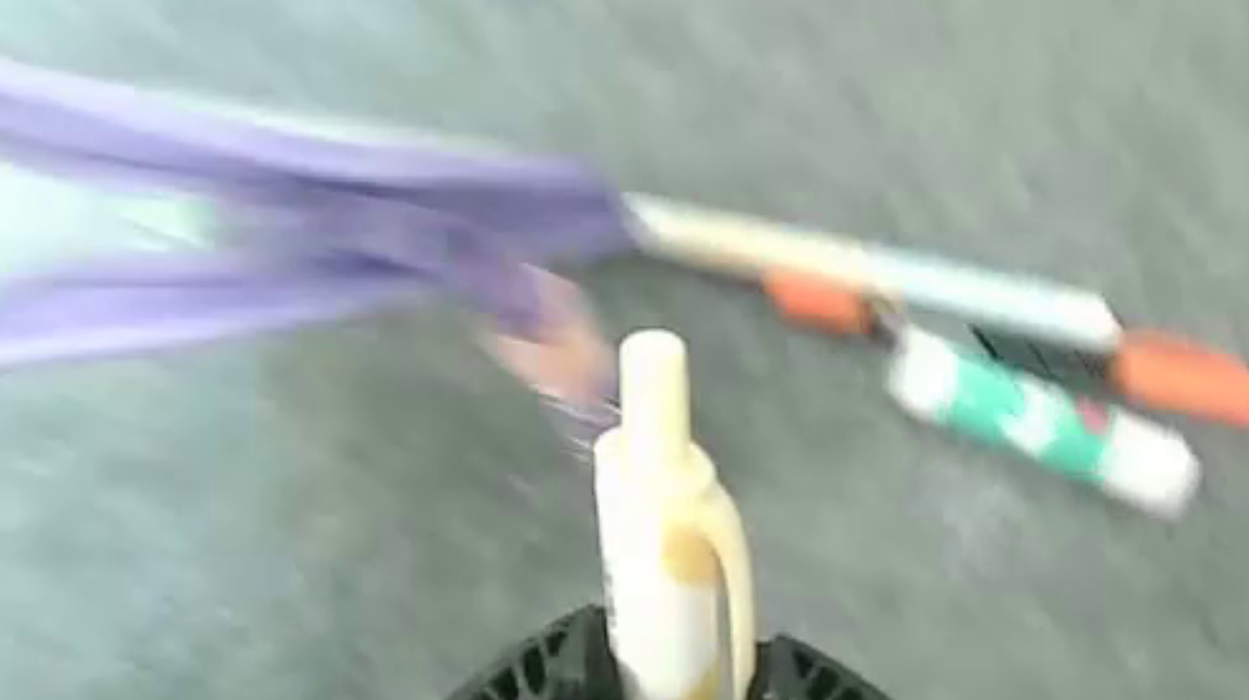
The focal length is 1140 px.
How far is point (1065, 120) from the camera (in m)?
0.342
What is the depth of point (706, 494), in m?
0.118
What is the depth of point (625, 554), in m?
0.121
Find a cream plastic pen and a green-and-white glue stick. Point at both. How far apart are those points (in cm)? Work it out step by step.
Cream plastic pen: at (671, 526), depth ≈ 11.7 cm
Green-and-white glue stick: at (1136, 461), depth ≈ 31.0 cm
Offset across the image ≈ 11.1 cm
Depth offset = 31.0 - 11.7 = 19.3 cm
Straight-line distance = √(offset across the image² + depth offset²) = √(11.1² + 19.3²) = 22.3 cm
